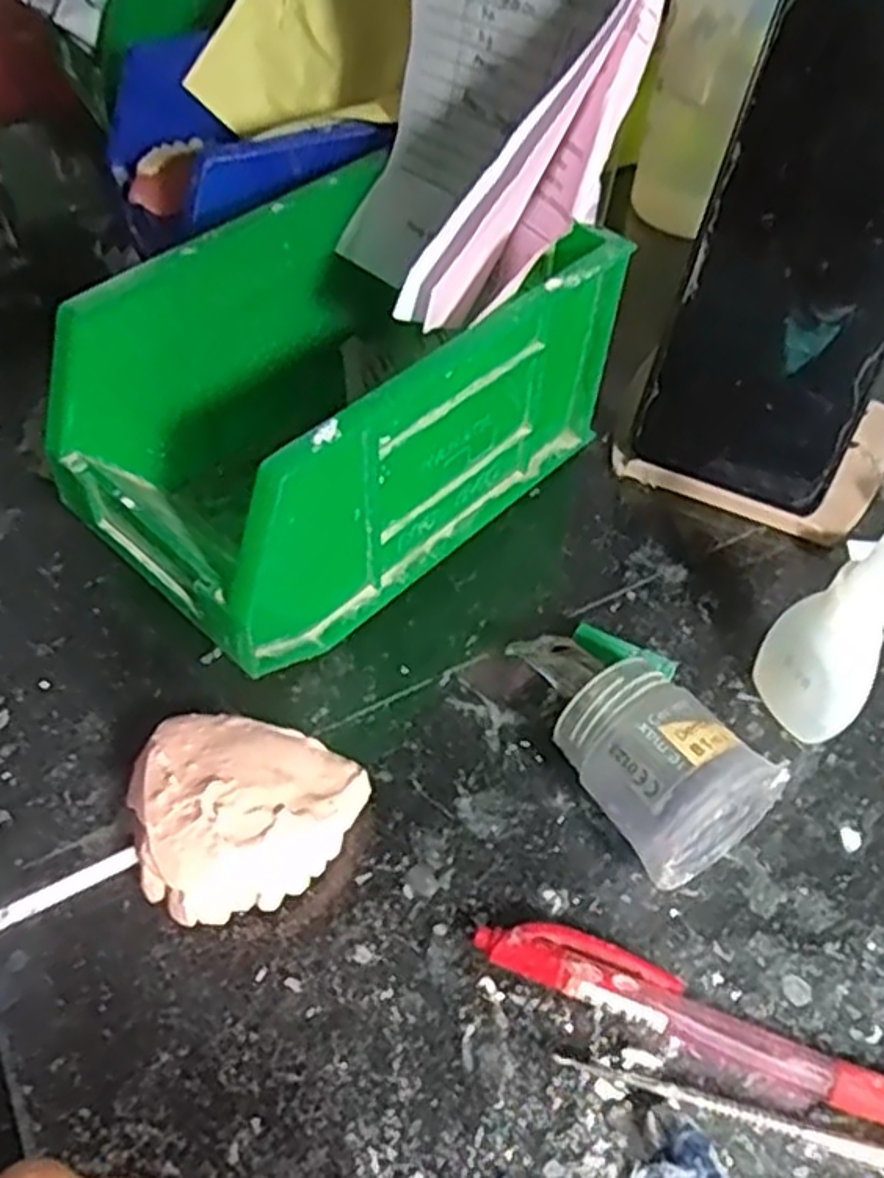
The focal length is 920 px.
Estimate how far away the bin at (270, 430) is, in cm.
31.0
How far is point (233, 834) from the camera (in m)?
0.24
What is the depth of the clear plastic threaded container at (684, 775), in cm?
25.8
